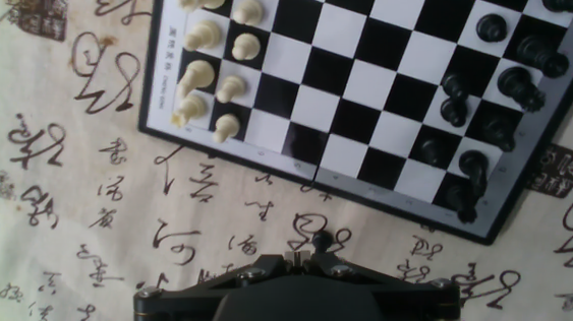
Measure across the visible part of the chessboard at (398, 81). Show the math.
Real size ≈ 22.2 cm
Edges: (149, 51), (569, 103)
Apparent size = sqrt((569 - 149)^2 + (103 - 51)^2) = 423 px
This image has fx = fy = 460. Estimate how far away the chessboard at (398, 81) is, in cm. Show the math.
Distance = focal length * real size / apparent size = 460 * 22.2 / 423 = 24.1 cm
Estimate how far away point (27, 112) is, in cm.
29.9
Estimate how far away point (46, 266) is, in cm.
35.0
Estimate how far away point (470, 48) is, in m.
0.23
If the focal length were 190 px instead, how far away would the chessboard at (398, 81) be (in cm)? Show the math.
Distance = focal length * real size / apparent size = 190 * 22.2 / 423 = 10.0 cm
